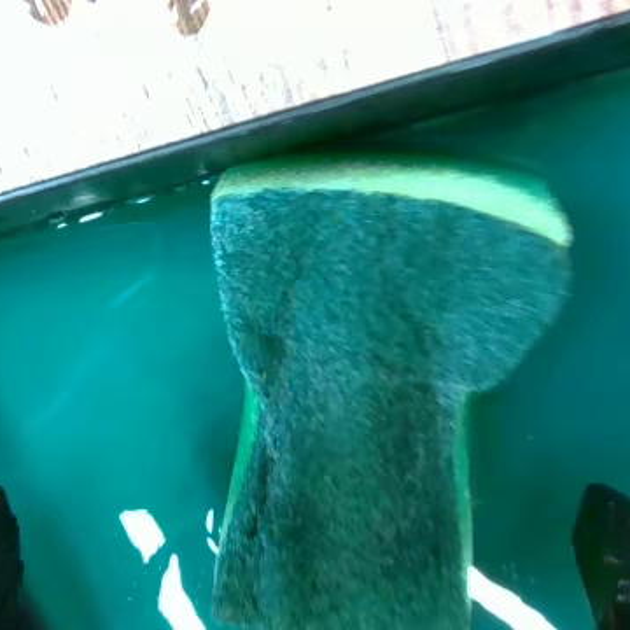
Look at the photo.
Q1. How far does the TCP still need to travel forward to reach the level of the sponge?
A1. About 0.010 meters

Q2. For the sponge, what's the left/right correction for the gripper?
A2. Right 0.015 meters

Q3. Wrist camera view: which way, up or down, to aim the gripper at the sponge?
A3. Up

